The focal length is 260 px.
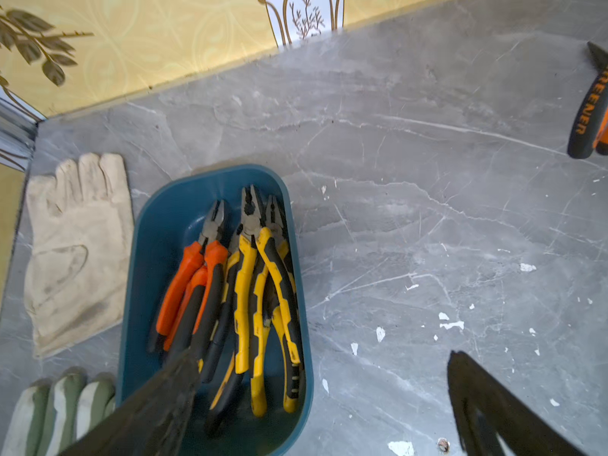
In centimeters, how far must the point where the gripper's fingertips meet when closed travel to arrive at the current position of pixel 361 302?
18.6

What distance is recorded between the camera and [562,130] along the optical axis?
0.948 ft

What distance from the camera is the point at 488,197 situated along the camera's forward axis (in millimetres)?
281

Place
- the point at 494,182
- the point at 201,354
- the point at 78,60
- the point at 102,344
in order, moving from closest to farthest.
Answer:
the point at 201,354 → the point at 494,182 → the point at 102,344 → the point at 78,60

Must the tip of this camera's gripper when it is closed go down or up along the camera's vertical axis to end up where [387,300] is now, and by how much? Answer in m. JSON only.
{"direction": "down", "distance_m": 0.024}

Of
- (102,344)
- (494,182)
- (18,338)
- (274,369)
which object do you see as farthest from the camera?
(18,338)

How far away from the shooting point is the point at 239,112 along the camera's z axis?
388 millimetres

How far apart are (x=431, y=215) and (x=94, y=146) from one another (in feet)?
1.647

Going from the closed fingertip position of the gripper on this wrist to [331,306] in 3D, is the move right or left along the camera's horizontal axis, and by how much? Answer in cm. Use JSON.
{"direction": "right", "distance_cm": 2.5}

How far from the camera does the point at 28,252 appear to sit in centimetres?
36.7

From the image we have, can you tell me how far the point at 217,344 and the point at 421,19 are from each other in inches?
20.25

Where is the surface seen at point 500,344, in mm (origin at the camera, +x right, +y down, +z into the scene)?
(190, 104, 237)

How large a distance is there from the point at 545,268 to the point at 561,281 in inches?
0.67

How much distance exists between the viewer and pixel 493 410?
71mm

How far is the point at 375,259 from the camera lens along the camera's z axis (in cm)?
28.3

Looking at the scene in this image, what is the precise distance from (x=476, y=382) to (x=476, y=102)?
14.31 inches

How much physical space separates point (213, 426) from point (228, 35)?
496 mm

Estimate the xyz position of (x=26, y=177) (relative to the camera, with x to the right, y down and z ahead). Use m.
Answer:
(-0.425, -0.074, 0.416)

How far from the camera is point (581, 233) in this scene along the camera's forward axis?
0.252m

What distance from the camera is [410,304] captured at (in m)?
0.263

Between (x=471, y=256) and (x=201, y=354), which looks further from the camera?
(x=471, y=256)

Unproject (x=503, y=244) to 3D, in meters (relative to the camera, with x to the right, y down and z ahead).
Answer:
(0.216, 0.017, 0.263)

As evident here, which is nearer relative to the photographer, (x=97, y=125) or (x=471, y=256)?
(x=471, y=256)

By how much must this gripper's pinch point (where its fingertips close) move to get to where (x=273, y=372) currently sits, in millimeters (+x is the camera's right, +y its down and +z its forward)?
(-35, 88, 166)

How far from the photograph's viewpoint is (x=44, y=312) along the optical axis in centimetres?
32.6

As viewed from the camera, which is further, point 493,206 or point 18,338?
point 18,338

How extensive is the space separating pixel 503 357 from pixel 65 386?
44.4 centimetres
